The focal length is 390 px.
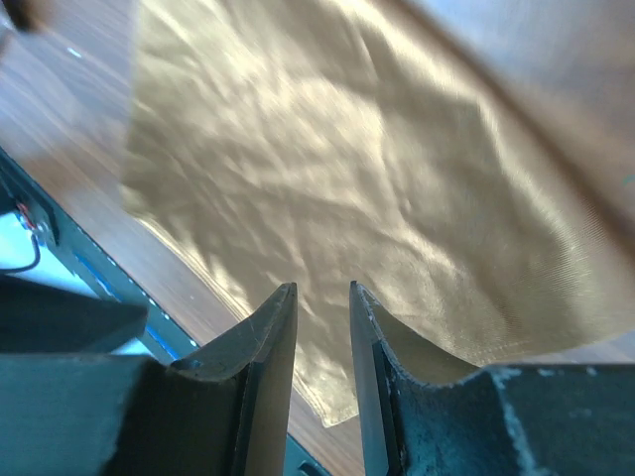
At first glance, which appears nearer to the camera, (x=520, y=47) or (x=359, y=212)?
(x=520, y=47)

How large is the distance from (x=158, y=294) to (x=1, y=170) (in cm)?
29.5

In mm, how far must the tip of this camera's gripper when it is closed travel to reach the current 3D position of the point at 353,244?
55

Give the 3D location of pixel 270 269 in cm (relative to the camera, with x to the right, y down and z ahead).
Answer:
(-3.5, 1.6, 25.1)

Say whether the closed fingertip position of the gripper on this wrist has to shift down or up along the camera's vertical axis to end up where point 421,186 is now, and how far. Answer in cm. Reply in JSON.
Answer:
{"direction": "up", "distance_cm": 4.2}

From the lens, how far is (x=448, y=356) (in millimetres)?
79

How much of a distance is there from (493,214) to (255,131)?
0.124 m

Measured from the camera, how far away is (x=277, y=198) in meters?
0.217

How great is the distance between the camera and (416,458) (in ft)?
0.187

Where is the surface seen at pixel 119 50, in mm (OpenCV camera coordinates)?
(-131, -124, 245)

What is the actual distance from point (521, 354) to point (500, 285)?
35 millimetres

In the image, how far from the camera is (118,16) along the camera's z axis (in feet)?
0.756

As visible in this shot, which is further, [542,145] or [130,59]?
[130,59]

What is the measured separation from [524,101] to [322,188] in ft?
0.319

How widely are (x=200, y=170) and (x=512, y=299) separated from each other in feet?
0.633

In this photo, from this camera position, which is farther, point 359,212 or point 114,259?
point 114,259

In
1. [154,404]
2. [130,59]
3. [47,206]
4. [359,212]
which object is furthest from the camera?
[47,206]

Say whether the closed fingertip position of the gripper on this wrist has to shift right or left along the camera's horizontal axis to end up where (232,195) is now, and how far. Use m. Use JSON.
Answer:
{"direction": "left", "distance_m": 0.056}

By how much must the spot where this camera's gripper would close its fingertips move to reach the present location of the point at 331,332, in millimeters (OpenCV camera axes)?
(5, 38, 96)

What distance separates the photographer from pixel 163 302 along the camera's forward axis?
405 millimetres

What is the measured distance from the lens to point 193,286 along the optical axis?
0.341m

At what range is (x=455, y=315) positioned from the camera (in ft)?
0.590

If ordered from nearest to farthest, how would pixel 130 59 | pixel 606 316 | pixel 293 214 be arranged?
pixel 606 316, pixel 293 214, pixel 130 59

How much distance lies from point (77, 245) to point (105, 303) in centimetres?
31.5

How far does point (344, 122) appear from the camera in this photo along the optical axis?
6.67 inches

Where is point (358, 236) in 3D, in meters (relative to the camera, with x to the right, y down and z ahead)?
(0.016, -0.004, 0.194)

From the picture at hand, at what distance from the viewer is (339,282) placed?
0.715 ft
